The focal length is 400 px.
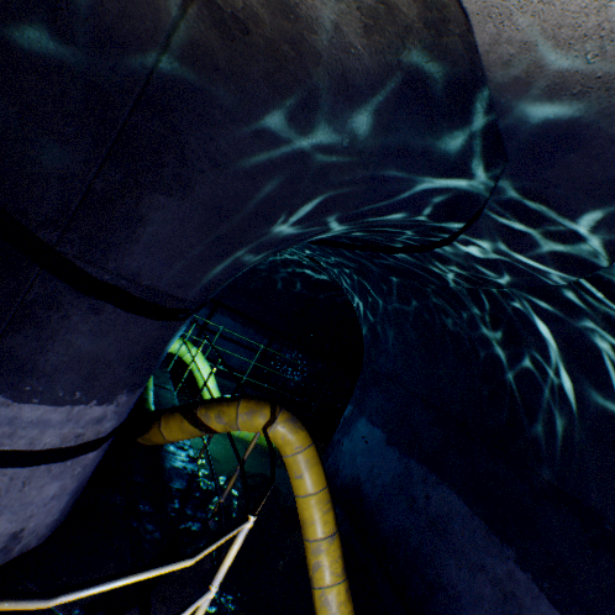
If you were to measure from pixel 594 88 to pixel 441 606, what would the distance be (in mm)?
5883

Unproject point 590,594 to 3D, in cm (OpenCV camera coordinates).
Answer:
(252, 254, 339)

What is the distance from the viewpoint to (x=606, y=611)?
10.5 feet

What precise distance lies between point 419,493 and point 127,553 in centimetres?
429

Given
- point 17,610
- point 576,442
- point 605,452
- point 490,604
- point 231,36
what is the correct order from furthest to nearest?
point 490,604 → point 576,442 → point 605,452 → point 17,610 → point 231,36

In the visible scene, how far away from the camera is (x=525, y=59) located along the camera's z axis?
131cm

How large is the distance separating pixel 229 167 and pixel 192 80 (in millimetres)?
493

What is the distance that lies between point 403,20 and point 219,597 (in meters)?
5.65

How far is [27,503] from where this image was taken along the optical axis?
2.97 m

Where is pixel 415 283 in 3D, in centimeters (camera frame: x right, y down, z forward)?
(171, -39, 604)

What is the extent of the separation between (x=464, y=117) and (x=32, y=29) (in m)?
2.00

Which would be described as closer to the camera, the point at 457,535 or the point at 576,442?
the point at 576,442

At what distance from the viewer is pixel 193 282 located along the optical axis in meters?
3.04

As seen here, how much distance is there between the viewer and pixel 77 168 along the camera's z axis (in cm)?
219

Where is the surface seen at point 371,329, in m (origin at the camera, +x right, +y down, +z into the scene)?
(1.40, 0.45, 8.42)

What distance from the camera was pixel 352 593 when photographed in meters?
5.87

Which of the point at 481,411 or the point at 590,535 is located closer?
the point at 590,535

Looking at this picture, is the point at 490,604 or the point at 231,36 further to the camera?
the point at 490,604

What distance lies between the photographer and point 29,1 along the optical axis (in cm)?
173

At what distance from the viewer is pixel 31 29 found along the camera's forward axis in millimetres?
1804

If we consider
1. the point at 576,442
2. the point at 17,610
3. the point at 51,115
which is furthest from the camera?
the point at 576,442

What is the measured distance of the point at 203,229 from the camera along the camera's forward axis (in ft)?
8.67

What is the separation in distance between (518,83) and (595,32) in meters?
0.33
